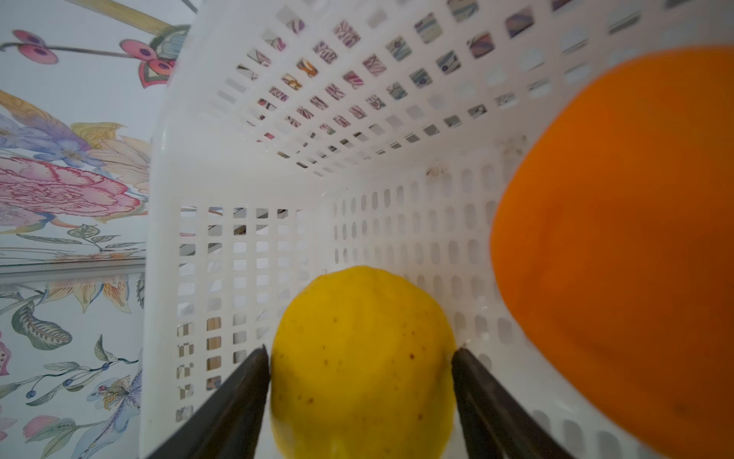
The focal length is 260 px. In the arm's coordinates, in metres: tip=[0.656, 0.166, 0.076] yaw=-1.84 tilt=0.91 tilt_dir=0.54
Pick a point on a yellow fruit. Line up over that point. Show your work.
Yellow fruit: at (361, 357)
Going straight down, the gripper lands at: (360, 366)
Gap right in the image ≈ 0.013 m
Gap up in the image ≈ 0.010 m
Image right, in the arm's axes = (cos(yaw), sin(yaw)) = (cos(-1.84), sin(-1.84)) = (-0.266, -0.964)
Image up, in the arm's axes = (-sin(yaw), cos(yaw)) = (0.964, -0.266)
Move = gap right × image right + gap up × image up = 0.013 × (-0.266, -0.964) + 0.010 × (0.964, -0.266) = (0.006, -0.015) m
New position = tip + move = (0.656, 0.166) + (0.006, -0.015) = (0.662, 0.151) m
Length of the move = √(0.006² + (-0.015)²) = 0.016 m
Lined up to begin with (within 0.02 m)? 0.016 < 0.02, so yes
